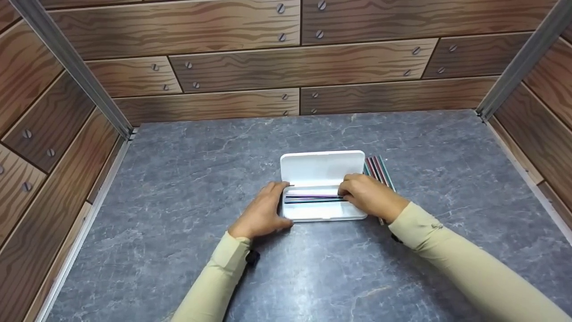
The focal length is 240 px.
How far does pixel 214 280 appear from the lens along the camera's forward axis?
427 mm

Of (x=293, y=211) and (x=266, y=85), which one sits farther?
(x=266, y=85)

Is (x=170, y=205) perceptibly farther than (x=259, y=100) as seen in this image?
No

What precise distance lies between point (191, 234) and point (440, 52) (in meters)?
0.79

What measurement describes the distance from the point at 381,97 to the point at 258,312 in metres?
0.67

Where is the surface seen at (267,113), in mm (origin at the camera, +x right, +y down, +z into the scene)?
(-32, -139, 807)

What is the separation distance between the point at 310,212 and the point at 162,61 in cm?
56.0

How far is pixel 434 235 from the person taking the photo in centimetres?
41.2

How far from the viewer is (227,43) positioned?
0.62 m

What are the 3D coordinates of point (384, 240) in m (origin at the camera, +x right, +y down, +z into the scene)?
(0.242, 0.191, 0.545)

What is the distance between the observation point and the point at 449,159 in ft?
2.18

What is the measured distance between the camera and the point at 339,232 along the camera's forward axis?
0.56 metres

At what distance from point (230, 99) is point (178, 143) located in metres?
0.22

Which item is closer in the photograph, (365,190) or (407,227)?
(407,227)

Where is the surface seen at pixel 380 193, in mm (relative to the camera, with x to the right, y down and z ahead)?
(208, 76, 490)

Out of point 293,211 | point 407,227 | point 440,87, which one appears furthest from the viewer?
point 440,87

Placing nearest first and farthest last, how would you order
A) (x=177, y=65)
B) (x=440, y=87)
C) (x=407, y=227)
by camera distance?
(x=407, y=227) < (x=177, y=65) < (x=440, y=87)

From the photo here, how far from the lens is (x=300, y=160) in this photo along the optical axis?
23.33 inches

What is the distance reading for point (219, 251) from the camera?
45.2 centimetres

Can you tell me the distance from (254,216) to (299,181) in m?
0.17

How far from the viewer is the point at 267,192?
0.56 meters

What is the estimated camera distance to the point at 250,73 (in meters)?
0.69

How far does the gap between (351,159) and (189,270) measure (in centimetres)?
44.6
